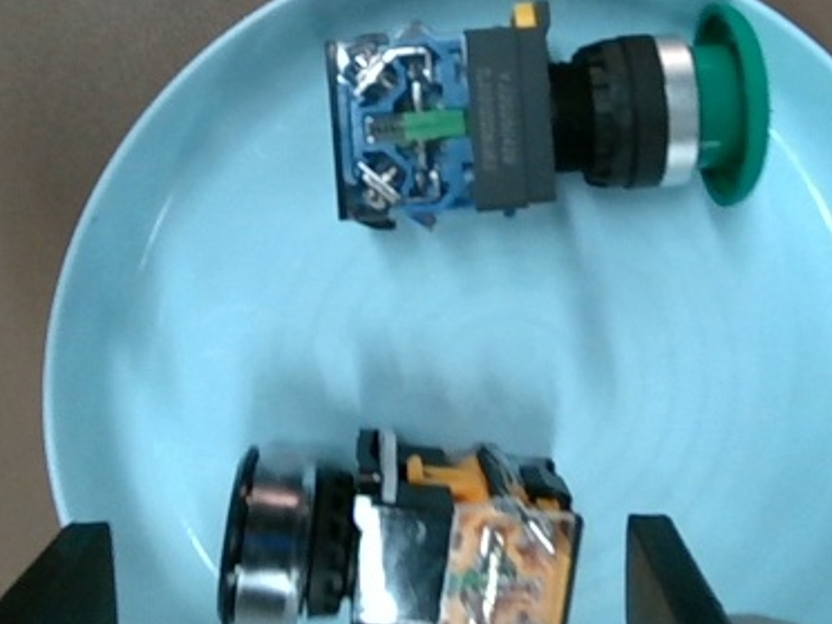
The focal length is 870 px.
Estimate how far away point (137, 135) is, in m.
0.162
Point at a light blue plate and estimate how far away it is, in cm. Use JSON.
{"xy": [191, 222], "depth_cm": 17.9}
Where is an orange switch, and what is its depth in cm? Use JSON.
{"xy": [408, 566], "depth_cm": 16.4}
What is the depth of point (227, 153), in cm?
17.7
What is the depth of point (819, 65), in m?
0.166
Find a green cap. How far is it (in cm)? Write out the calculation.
Position in the image: (734, 106)
Edge pixels: (726, 6), (738, 203)
Size in the image = sqrt((738 - 726)**2 + (203 - 6)**2) = 197 px
Physical size ~ 3.6 cm
Distance = focal length * physical size / size in the image = 870 * 3.6 / 197 = 15.9 cm
